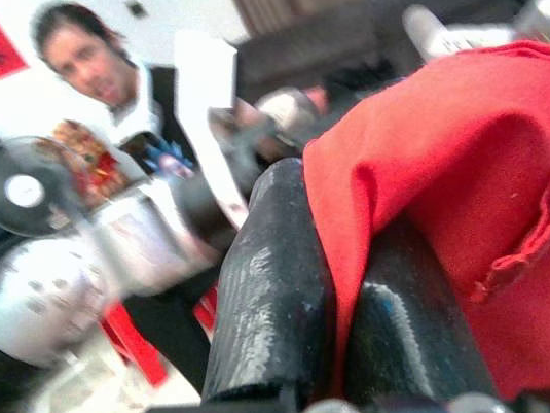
Checking point [21, 274] against point [472, 232], the farther from the camera turns out to be point [21, 274].
Point [344, 178] has a depth from the camera of 62 mm.
As for point [347, 360] and point [48, 298], the farther away is point [48, 298].
The depth at point [501, 234] is 64 mm.
Measured from the camera, point [474, 233] is 65 mm away.
Measured in 3D, the distance from point [347, 360] to point [344, 178] is 26 mm.
